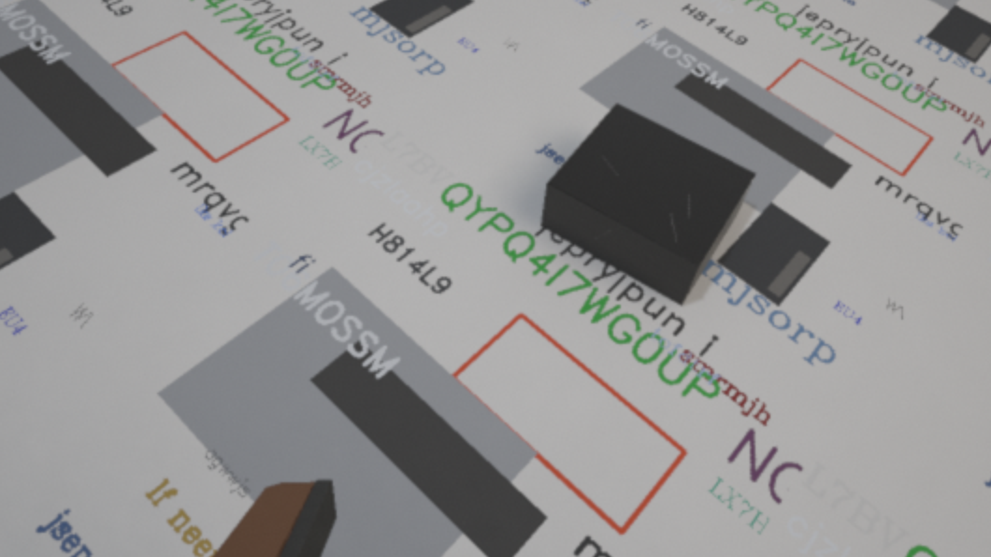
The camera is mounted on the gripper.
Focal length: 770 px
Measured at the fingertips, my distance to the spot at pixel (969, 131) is 10 inches.
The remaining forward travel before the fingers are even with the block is 5 inches.
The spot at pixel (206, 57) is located 10 inches from the end effector's fingertips.
